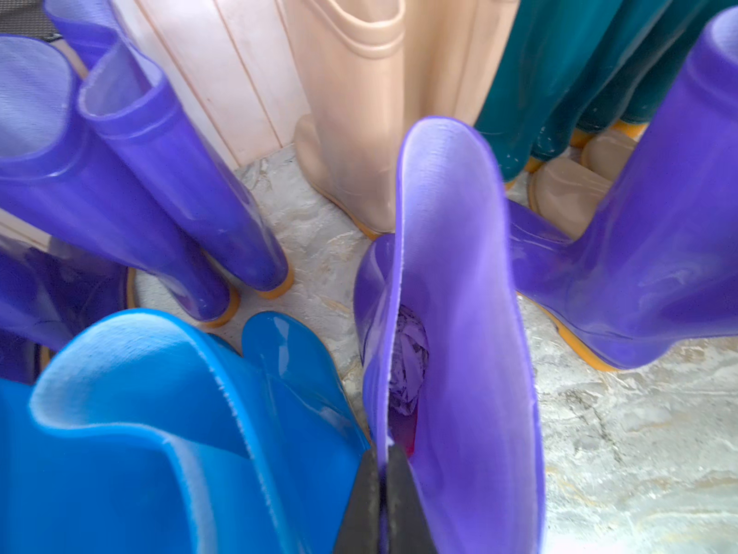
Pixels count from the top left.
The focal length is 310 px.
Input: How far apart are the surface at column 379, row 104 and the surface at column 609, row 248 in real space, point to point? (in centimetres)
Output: 19.6
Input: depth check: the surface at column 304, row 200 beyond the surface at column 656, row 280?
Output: Yes
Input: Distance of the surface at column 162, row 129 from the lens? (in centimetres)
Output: 18.1
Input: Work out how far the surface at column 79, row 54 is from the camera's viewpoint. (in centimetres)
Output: 21.7
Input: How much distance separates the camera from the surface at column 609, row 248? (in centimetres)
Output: 22.6
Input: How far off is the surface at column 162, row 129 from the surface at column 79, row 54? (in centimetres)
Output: 10.3
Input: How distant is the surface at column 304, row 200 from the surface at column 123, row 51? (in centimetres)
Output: 28.2
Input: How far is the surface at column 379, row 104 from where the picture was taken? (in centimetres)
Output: 21.2
